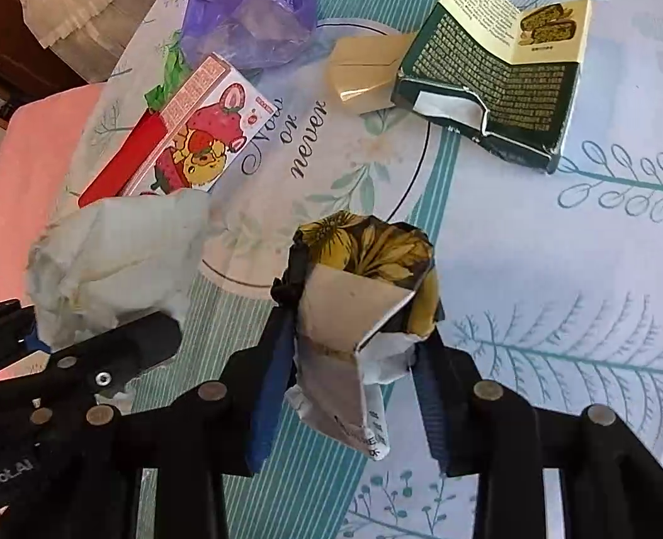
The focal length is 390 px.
(1) Depth to the surface at (378, 56), please.
Solution: 7in or so.
(2) Give me the range from the camera to the surface at (231, 154).
Solution: The depth is 10in.
(3) If I'm looking through this camera, how far away is the surface at (119, 142)?
Solution: 14in, roughly.
